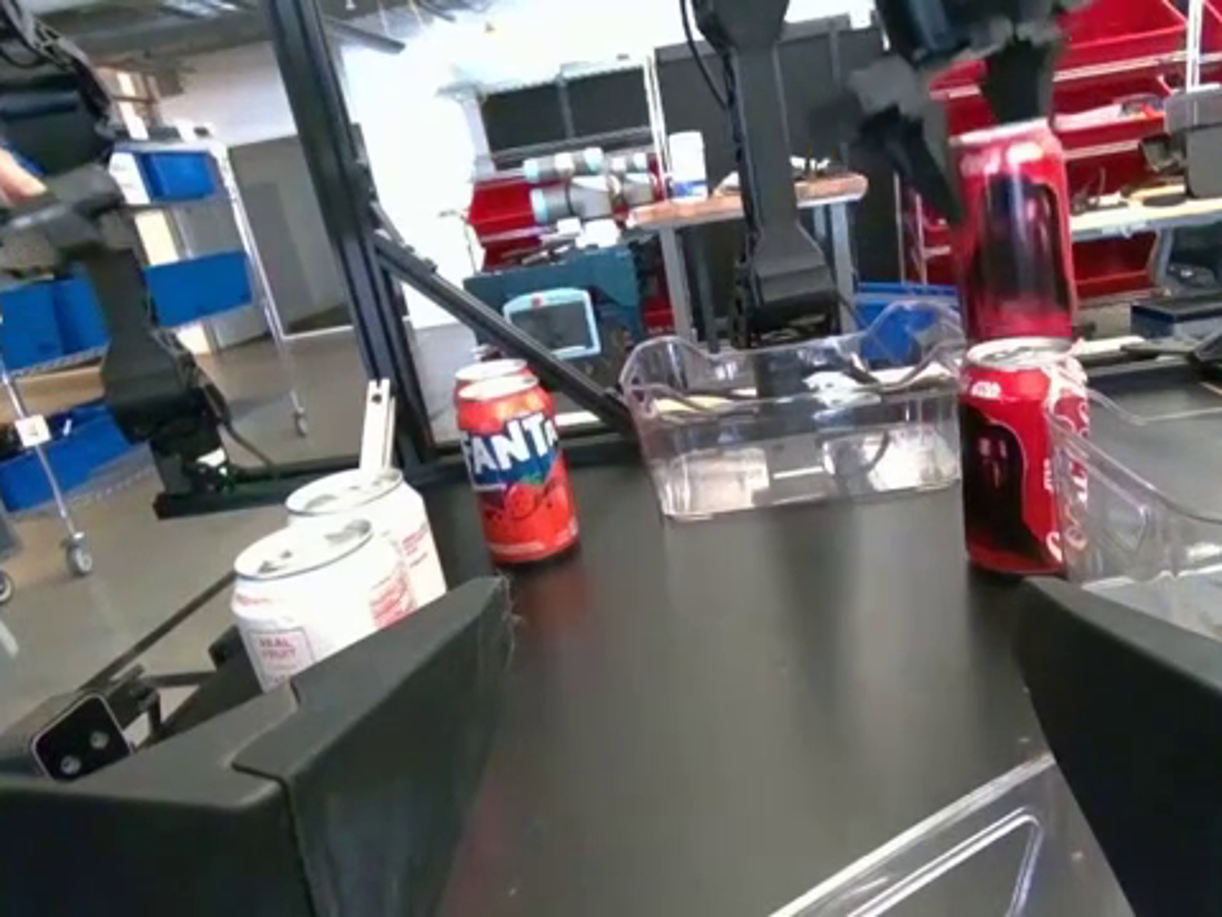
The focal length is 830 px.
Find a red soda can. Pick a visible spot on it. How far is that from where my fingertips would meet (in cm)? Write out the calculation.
Where the fingertips would meet: pixel (770, 605), depth ≈ 10.9 cm
Red soda can: pixel (507, 408), depth ≈ 53.7 cm
Forward = object depth - fingertip depth = 53.7 - 10.9 = 42.8 cm
Right of the fingertips ≈ -12.9 cm
Down from the fingertips ≈ -5.5 cm
Total distance = √(forward² + right² + down²) = √(42.8² + (-12.9)² + (-5.5)²) = 45.0 cm
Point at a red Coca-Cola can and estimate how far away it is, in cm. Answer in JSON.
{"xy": [1022, 380], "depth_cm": 43.5}
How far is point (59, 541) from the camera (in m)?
3.130
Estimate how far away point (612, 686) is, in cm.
42.1
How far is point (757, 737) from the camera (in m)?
0.367
